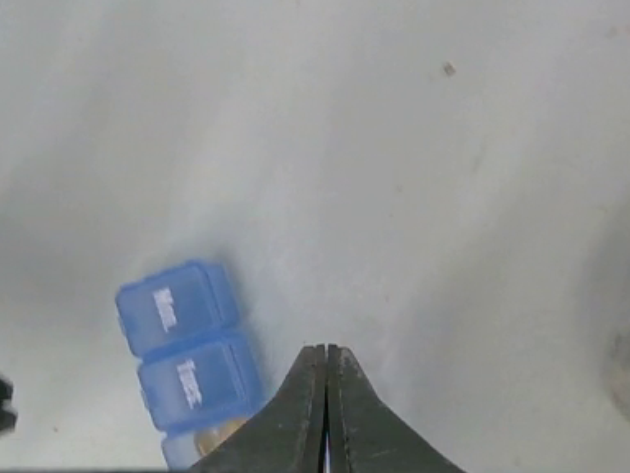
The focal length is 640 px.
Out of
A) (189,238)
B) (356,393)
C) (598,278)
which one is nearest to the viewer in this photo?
(356,393)

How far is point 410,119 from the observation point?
24.1 cm

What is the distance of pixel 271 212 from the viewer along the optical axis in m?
0.252

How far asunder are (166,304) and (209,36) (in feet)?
0.359

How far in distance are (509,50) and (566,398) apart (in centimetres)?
12.5

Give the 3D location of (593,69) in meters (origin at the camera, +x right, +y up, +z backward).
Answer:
(0.097, 0.058, -0.225)

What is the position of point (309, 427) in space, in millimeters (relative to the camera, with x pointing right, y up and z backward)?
(-1, -28, -92)

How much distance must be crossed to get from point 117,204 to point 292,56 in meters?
0.094

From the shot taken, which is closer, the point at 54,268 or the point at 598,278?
the point at 598,278

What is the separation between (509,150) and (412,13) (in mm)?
63

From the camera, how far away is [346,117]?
9.73 inches

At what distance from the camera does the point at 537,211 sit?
0.226 metres

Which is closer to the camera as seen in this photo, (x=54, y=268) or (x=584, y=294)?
(x=584, y=294)

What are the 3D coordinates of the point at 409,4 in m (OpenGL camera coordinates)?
(0.035, 0.086, -0.244)

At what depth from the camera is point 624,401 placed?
186 mm

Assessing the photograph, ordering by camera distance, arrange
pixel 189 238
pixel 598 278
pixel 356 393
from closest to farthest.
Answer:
pixel 356 393, pixel 598 278, pixel 189 238

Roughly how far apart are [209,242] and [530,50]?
0.459 ft

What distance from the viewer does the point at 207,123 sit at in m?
0.262

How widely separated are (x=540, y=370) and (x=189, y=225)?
0.145m

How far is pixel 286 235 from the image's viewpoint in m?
0.250

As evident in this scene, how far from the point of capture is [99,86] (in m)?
0.277

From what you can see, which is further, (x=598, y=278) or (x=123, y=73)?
(x=123, y=73)

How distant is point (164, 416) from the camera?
0.233m
